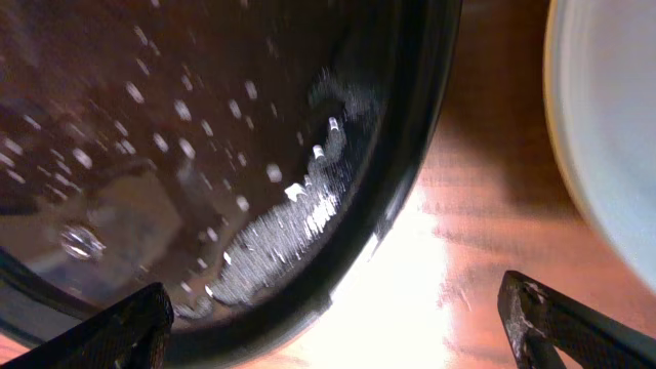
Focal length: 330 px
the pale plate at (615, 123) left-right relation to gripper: right
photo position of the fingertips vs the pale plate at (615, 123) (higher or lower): lower
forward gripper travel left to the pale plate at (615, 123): 2.1 centimetres
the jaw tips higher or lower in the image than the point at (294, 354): higher
